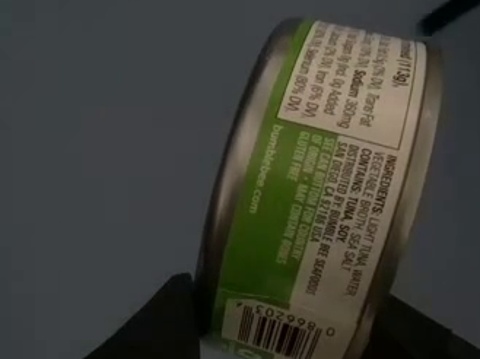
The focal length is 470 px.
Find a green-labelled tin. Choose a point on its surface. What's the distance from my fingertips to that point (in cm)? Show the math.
Where the fingertips would meet: pixel (271, 288), depth: about 10.9 cm
Green-labelled tin: pixel (317, 199), depth: about 8.0 cm
Ahead = object depth - fingertip depth = 8.0 - 10.9 = -2.9 cm
Right of the fingertips: about 0.5 cm
Down from the fingertips: about -2.0 cm
Total distance = sqrt(ahead^2 + right^2 + down^2) = sqrt((-2.9)^2 + 0.5^2 + (-2.0)^2) = 3.6 cm
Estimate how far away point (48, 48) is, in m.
0.279
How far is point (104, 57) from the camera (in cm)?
28.4
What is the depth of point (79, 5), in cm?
28.3
